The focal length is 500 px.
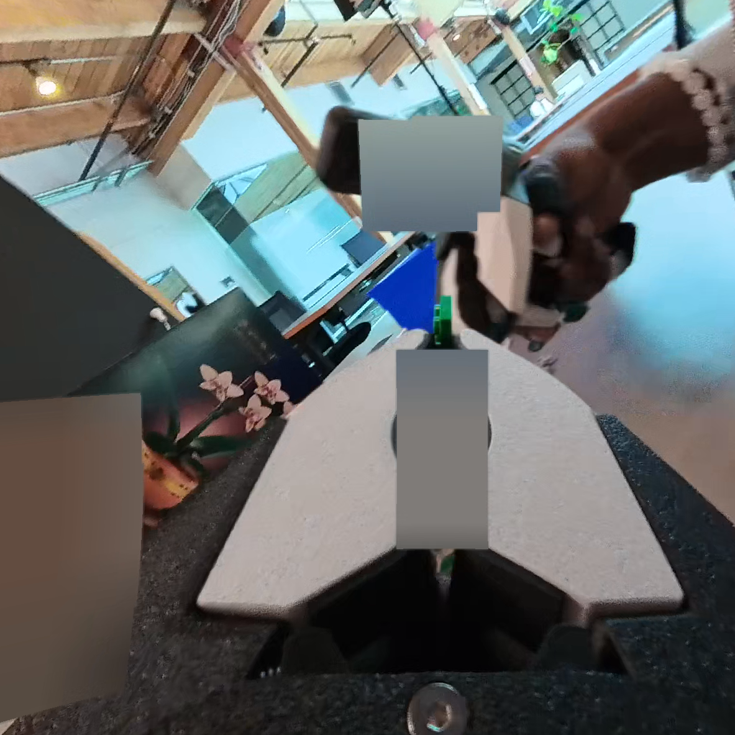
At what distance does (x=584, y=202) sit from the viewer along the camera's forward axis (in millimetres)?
266

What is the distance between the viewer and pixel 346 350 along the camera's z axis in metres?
3.37

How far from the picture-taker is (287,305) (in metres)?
3.78

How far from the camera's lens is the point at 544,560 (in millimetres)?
66

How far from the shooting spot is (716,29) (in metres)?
0.24

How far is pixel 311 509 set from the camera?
0.08 meters

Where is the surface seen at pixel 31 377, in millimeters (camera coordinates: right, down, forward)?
(-289, 9, 495)

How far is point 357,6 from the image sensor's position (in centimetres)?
209.8

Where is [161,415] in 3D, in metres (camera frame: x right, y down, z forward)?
(-0.151, 0.037, 0.412)

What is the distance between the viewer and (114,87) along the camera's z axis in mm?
5235

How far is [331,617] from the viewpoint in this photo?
6.6cm

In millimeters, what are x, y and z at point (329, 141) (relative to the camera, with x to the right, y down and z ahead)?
(-17, -123, 278)
